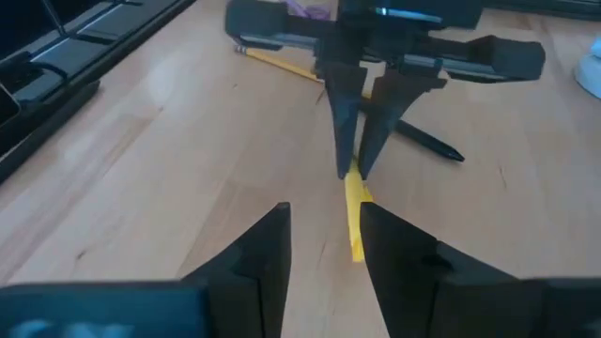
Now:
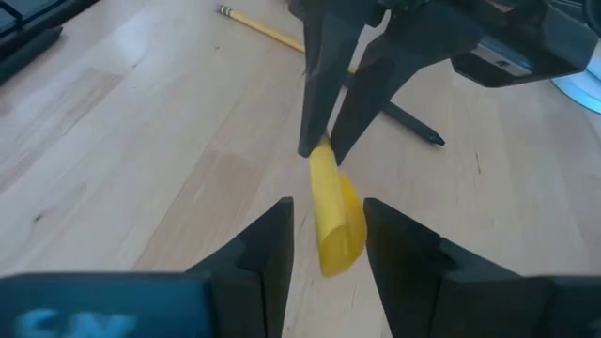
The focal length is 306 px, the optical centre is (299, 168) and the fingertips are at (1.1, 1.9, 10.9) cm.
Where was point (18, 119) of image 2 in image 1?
[64, 166]
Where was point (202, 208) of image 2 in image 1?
[227, 236]
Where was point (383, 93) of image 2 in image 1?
[390, 121]
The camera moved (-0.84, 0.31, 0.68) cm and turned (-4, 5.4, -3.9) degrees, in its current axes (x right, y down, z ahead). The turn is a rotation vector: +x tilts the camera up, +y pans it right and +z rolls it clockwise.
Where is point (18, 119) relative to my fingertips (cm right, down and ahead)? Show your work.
Same point in image 1: (64, 166)
Lens distortion: small
Without the rotation = (64, 166) rotated by (4, -5.4, 3.9) degrees = (15, 125)
Disparity in y = 125 - 119 = 6 px, too small to triangulate
Estimated depth ≈ 20.9 cm
Right of the camera ≈ -19.5 cm
Down from the camera ≈ -3.4 cm
From the fingertips = (right, down, depth) - fingertips = (-19.5, -3.4, 20.9) - (1.1, 1.9, 10.9) = (-20.6, -5.3, 10.0) cm
Would closing now pinch that exact spot? no
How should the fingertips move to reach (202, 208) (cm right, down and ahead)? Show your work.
Same point in image 1: (227, 236)
Lens distortion: small
Without the rotation = (227, 236) rotated by (4, -5.4, 3.9) degrees = (193, 209)
Disparity in x = 193 - 202 = -9 px, too small to triangulate
Estimated depth ≈ 18.8 cm
Right of the camera = (x - centre x) * depth / focal length = (202 - 299) * 18.8 / 306 = -6.0 cm
Down from the camera = (y - centre y) * depth / focal length = (208 - 168) * 18.8 / 306 = 2.5 cm
From the fingertips = (right, down, depth) - fingertips = (-6.0, 2.5, 18.8) - (1.1, 1.9, 10.9) = (-7.1, 0.6, 7.9) cm
Would closing now pinch that exact spot? no
